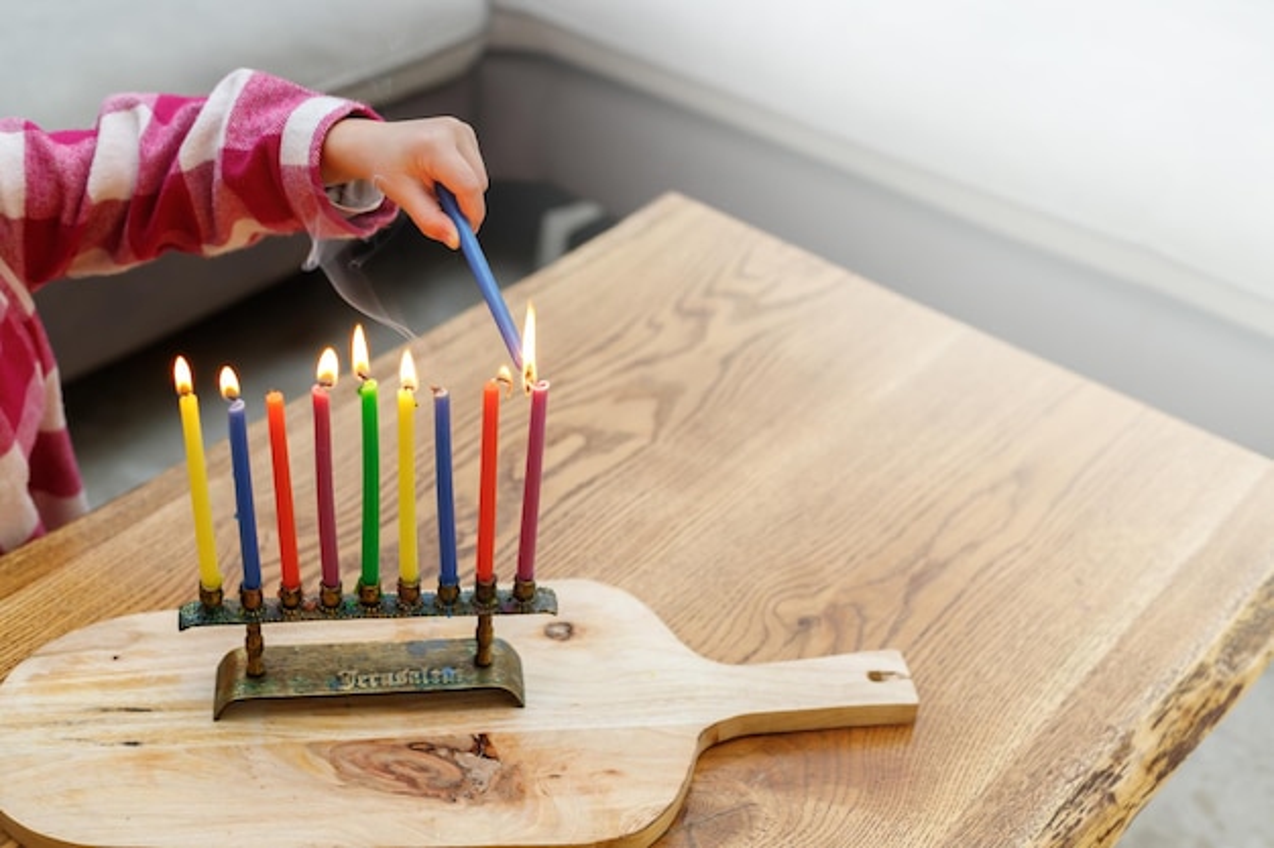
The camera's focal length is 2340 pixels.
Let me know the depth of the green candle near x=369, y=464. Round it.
~94 cm
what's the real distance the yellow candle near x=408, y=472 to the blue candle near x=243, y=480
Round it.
~7 cm
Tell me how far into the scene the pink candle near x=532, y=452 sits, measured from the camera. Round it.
~95 cm
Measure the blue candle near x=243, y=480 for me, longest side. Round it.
~9 cm
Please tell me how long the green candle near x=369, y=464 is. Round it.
~11 cm
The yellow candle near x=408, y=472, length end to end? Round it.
~10 cm
